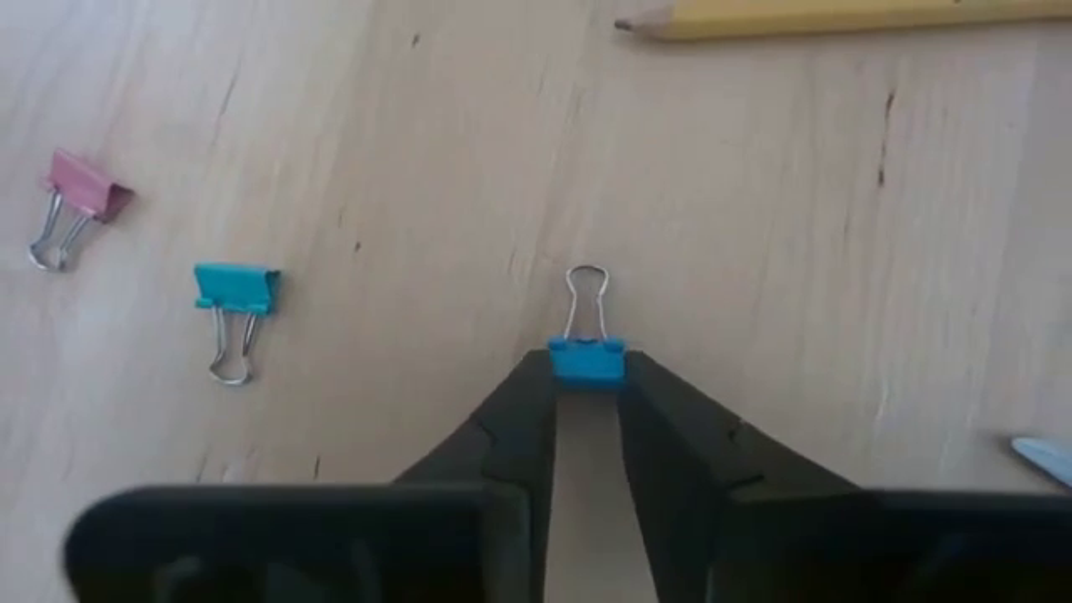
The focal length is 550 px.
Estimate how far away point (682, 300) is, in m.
0.106
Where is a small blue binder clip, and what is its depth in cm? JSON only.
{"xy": [237, 285], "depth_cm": 11.0}
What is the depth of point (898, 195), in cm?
10.5
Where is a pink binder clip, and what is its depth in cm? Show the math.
Position in the image: (87, 191)
Opposite edges: (36, 266), (96, 169)
Size in pixels = √((96 - 36)² + (266 - 169)²) = 114 px
Actual size ≈ 2.4 cm
Depth = focal length × actual size / size in pixels = 550 × 2.4 / 114 = 11.6 cm
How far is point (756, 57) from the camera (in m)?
0.108
